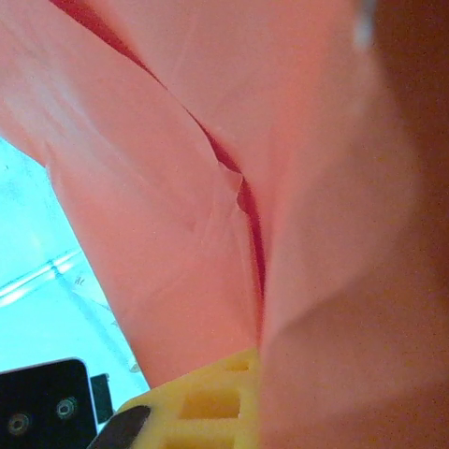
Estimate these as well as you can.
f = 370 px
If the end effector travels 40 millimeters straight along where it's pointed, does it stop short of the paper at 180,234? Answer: yes
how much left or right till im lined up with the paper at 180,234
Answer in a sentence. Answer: It's 34 millimeters to the left.
